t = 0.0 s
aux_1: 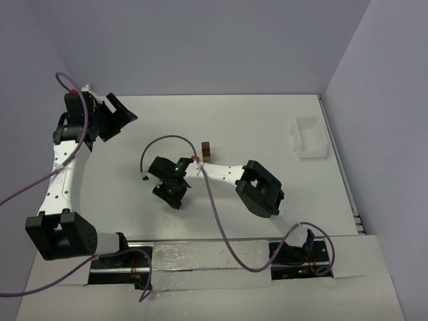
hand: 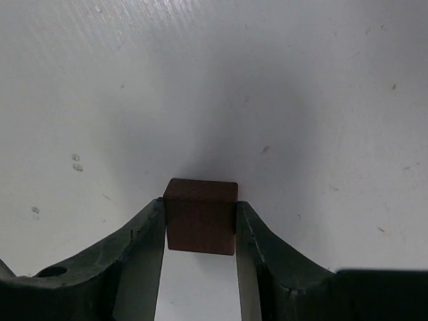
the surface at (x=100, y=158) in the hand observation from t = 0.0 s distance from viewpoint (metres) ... 0.15
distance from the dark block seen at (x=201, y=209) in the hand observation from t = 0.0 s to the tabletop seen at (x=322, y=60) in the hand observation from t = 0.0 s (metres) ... 0.07
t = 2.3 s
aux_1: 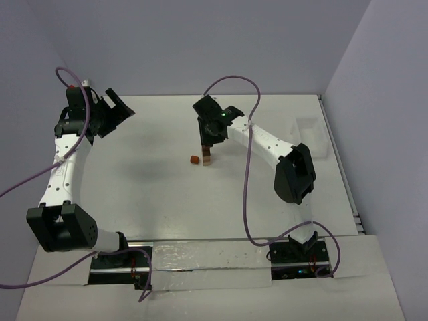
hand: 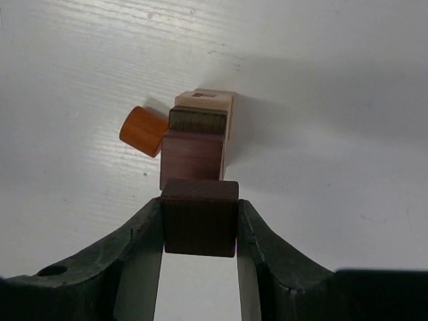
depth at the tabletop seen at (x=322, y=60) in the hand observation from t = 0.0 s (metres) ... 0.12
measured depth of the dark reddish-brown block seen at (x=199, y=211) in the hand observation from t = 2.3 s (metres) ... 0.14
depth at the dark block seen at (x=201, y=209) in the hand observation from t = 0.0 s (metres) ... 0.14
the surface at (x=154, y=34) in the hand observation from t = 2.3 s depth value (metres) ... 0.26
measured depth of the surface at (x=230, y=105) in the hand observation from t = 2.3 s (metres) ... 0.21
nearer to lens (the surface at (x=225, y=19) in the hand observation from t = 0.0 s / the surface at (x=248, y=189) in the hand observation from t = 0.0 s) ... surface at (x=225, y=19) in the hand observation from t = 0.0 s
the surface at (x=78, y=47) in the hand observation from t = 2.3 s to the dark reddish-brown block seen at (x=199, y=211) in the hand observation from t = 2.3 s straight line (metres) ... 0.19
